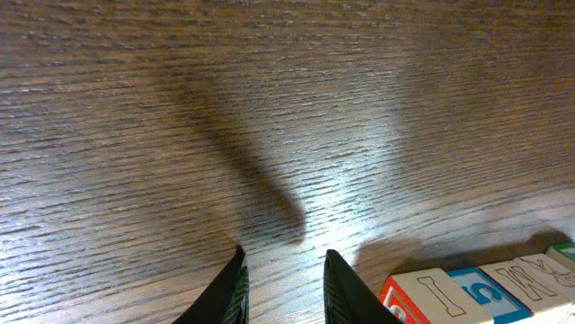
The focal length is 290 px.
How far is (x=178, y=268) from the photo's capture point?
8.9cm

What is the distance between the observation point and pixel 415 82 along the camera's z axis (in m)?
0.09

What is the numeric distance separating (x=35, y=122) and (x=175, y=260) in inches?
1.97

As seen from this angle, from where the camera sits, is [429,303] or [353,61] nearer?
[353,61]

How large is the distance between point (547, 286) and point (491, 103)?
0.11 metres

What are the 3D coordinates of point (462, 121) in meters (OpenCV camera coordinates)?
(0.062, -0.015, 0.104)

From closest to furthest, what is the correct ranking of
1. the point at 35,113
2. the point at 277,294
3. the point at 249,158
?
the point at 35,113 → the point at 249,158 → the point at 277,294

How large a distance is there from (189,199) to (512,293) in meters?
0.15

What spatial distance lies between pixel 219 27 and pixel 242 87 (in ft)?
0.05

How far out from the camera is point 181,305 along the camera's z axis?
3.76 inches

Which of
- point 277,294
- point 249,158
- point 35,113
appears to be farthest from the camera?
point 277,294

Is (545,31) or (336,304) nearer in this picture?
(336,304)

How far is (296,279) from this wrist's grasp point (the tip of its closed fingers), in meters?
0.02

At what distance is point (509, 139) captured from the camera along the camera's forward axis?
118mm

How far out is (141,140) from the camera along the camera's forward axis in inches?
2.73

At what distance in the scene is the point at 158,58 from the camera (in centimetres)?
6.3

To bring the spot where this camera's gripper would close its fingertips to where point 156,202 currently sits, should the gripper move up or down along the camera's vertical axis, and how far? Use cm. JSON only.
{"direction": "up", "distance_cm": 2.3}

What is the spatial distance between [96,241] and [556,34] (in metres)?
0.16

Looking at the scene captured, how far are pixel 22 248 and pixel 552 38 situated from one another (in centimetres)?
17.3

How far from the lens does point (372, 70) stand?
0.271 feet

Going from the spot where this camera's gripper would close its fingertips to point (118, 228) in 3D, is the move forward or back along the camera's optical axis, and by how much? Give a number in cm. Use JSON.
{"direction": "back", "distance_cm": 1.9}

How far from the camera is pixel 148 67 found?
2.49 inches

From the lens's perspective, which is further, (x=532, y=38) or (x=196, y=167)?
(x=532, y=38)

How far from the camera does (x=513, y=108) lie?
111 mm

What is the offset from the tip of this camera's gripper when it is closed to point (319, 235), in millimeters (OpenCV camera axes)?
(12, -8, 8)

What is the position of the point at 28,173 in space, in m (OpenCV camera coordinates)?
(-0.058, 0.002, 0.064)

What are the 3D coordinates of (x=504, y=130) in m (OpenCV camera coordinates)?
(0.085, -0.013, 0.114)
